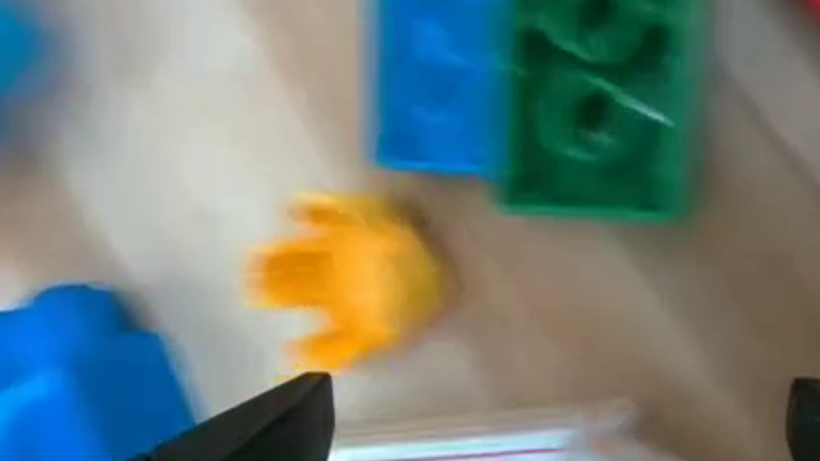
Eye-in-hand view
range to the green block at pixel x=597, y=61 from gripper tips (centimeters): 5.4
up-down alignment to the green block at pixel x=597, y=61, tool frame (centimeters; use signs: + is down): -5.3
